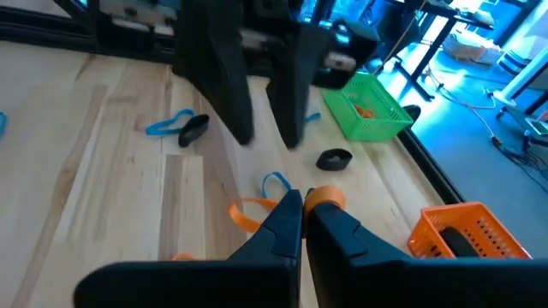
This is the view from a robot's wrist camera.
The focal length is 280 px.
Find the depth of the point at 167,82. (Unit: cm)
45.1 cm
How much farther into the scene does the point at 504,61 lie than the point at 114,81 (cm)?
346.1 cm
Identify whichever of the point at 403,38 and the point at 390,110 lies farther from the camera.
the point at 403,38
Could you work out the distance between the point at 390,110 and the point at 74,184 (cm)?
48.6 cm
distance from camera to the point at 70,198 (cm)?
27.4 cm
Please determine how far apart the point at 403,38 and the point at 504,61 are. (Unit: cm)
247.6 cm
How far does the camera sit from the point at 74,184 (cm)?
28.6 cm
